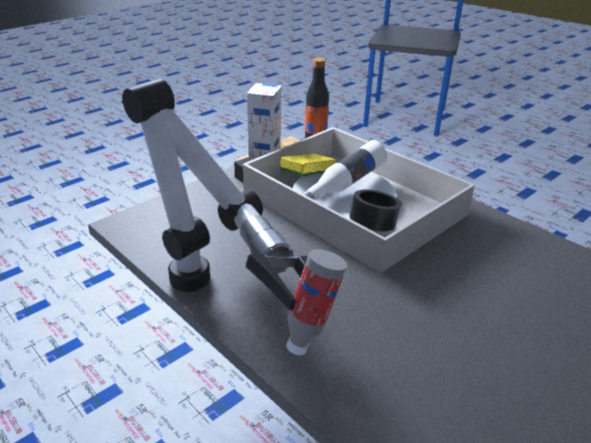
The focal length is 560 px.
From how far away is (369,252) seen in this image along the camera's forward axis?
1.07 meters

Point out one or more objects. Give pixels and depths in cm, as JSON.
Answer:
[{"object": "bottle", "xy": [349, 170], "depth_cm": 124.1}, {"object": "box", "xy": [263, 119], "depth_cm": 133.4}, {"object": "sponge", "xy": [306, 164], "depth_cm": 126.8}]

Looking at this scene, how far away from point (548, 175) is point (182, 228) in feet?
7.34

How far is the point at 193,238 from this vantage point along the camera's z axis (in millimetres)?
962

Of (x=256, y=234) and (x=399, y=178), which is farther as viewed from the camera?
(x=399, y=178)

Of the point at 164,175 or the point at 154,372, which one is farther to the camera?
the point at 154,372

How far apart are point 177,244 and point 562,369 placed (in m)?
0.64

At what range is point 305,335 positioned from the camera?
79.7 cm

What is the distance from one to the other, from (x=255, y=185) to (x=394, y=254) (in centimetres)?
35.9

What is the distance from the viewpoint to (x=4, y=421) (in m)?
1.48

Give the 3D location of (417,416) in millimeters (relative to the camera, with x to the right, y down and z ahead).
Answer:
(169, 272, 808)

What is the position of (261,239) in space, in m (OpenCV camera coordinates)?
(-0.055, 0.030, 0.909)

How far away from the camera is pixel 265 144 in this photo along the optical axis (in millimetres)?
1369

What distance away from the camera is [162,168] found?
91.4 centimetres

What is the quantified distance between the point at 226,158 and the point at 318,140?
1.44 meters

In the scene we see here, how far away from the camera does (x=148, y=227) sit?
117.7 cm

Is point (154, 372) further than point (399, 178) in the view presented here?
Yes

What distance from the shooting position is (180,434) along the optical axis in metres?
1.47
